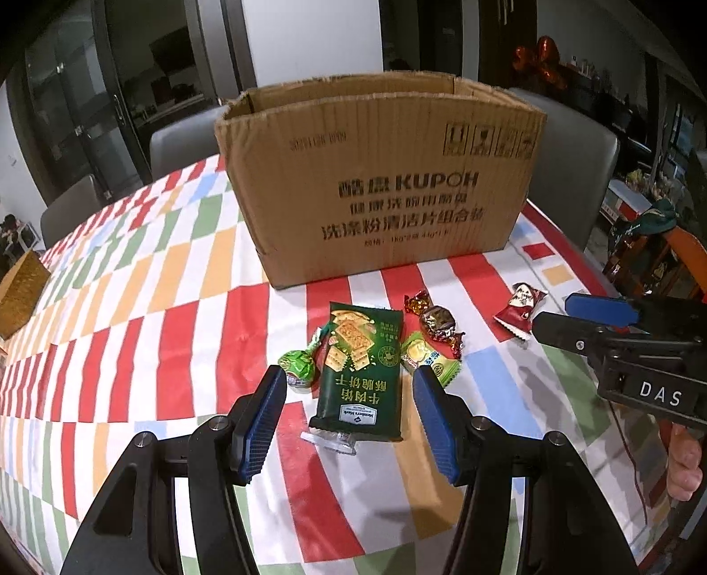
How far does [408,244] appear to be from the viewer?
0.220m

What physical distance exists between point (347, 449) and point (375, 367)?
0.053 meters

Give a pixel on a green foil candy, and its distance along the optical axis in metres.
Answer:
(299, 366), 0.165 metres

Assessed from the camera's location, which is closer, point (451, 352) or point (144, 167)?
point (451, 352)

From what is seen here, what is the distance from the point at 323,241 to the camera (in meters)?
0.200

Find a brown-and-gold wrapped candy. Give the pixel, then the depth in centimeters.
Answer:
[435, 324], 18.4 centimeters

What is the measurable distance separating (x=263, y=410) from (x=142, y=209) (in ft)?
1.756

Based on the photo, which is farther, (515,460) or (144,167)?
(144,167)

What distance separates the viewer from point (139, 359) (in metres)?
0.193

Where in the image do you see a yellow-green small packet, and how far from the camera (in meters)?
(426, 357), 0.169 meters

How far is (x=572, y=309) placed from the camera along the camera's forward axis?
0.485 ft

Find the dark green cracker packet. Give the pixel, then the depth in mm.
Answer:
(359, 377), 151 mm

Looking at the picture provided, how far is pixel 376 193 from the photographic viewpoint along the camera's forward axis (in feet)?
0.575

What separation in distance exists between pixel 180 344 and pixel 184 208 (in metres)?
0.268

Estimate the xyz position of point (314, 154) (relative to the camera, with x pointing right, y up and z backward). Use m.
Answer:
(-0.022, 0.078, -0.145)

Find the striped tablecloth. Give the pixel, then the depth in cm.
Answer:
(184, 319), 22.0 cm

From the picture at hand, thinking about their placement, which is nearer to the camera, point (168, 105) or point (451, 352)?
point (451, 352)

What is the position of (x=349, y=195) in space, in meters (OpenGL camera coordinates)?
(-0.003, 0.060, -0.173)

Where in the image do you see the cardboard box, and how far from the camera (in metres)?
(379, 185), 0.171 metres

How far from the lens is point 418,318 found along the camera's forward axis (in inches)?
8.12

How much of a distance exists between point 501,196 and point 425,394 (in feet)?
0.576

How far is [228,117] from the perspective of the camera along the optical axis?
0.142 meters

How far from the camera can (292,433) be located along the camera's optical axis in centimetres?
15.5
